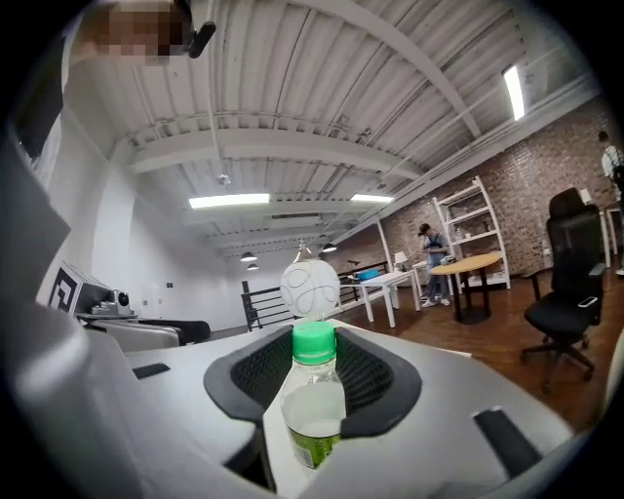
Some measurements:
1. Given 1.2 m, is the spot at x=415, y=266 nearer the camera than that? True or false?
False.
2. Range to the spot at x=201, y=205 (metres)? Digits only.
1.72
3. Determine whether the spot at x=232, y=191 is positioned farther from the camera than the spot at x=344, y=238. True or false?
False.
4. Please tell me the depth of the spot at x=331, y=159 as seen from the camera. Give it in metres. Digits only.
1.89
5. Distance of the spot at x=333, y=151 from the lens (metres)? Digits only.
1.77
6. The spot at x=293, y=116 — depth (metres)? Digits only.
1.42
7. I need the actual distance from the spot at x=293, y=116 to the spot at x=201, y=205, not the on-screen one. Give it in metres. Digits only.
1.71
